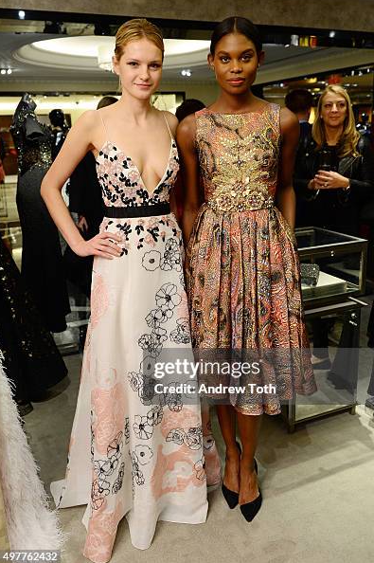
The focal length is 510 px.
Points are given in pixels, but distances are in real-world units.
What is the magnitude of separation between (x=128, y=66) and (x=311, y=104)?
1.71 meters

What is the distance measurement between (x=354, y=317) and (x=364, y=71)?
260 centimetres

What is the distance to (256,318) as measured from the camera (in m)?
1.73

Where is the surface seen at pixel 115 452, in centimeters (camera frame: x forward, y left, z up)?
(174, 24, -58)

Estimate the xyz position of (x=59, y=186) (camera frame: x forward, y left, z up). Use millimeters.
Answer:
(1619, 405, 301)

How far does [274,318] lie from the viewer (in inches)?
68.7

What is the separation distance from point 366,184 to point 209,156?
50.9 inches

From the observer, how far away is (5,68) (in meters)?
2.78

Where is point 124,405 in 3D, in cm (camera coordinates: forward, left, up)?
(174, 21, -42)

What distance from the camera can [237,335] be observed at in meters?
1.74

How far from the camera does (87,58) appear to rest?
2.96m

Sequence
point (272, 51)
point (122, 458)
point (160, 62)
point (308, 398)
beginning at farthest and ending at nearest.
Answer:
point (272, 51) > point (308, 398) > point (122, 458) > point (160, 62)

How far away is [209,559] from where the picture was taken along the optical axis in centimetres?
173

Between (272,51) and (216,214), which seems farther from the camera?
(272,51)

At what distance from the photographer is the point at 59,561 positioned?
5.69 feet

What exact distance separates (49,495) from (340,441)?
51.1 inches

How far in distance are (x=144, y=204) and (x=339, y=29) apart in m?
2.95

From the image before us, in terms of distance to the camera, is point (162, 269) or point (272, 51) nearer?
point (162, 269)

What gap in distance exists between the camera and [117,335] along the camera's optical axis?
1.65 metres

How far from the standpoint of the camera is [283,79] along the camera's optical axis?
11.0 ft

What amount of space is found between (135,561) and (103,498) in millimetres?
242

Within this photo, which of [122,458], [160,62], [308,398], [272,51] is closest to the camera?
[160,62]

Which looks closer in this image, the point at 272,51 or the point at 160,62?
the point at 160,62
